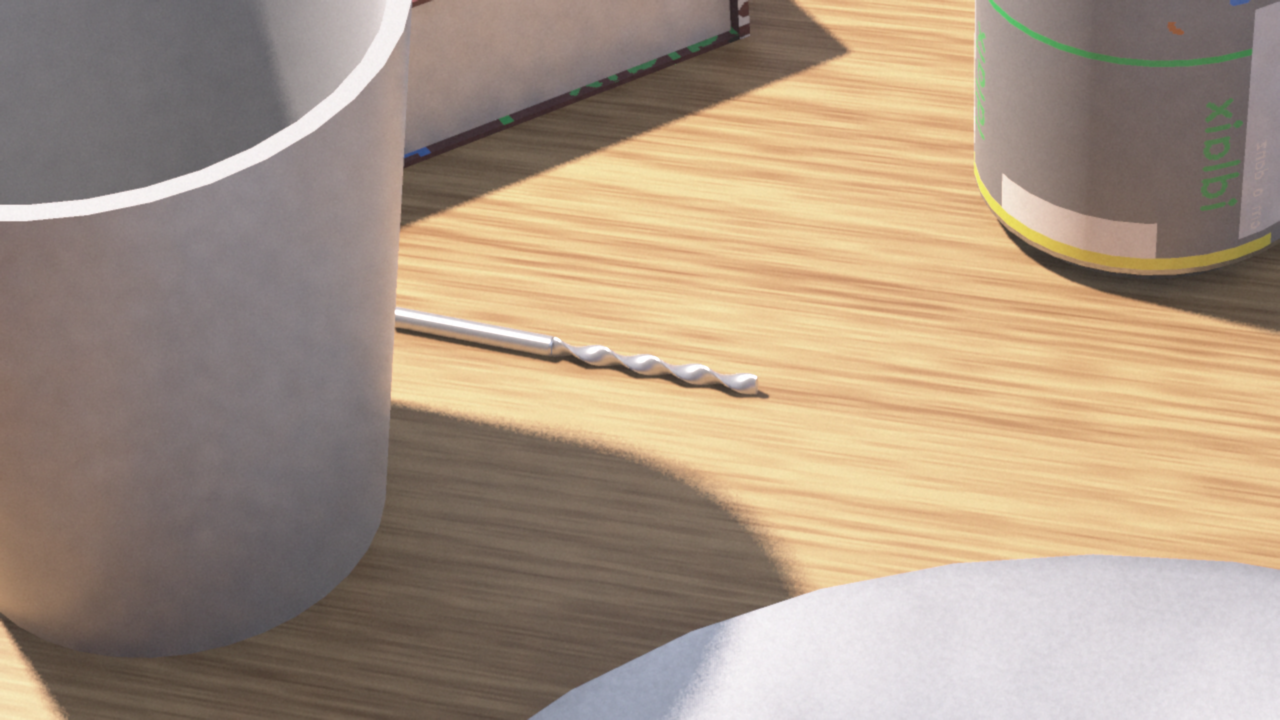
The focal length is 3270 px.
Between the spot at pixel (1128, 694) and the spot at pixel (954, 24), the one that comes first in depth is the spot at pixel (1128, 694).
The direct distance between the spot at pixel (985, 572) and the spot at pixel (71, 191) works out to 0.14 metres.
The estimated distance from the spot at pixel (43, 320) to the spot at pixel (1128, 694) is 0.14 metres.
